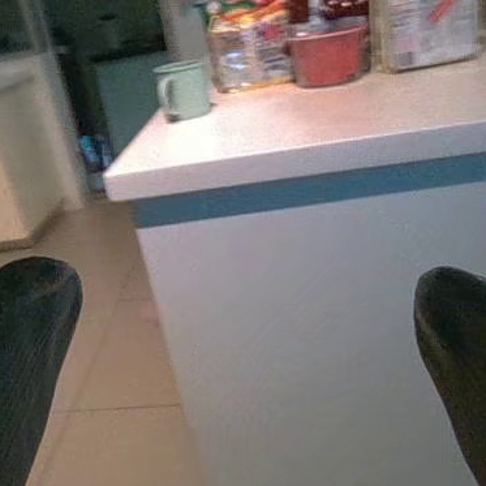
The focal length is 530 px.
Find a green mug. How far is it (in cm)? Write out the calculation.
Location: (181, 80)
Edge pixels: (178, 63), (187, 117)
Apparent span = sqrt((187 - 178)**2 + (117 - 63)**2) = 55 px
Actual span ~ 7.5 cm
Distance = focal length * actual span / apparent span = 530 * 7.5 / 55 = 72.3 cm
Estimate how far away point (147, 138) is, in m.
0.71
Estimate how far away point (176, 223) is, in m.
0.60
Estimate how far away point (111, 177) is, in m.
0.57
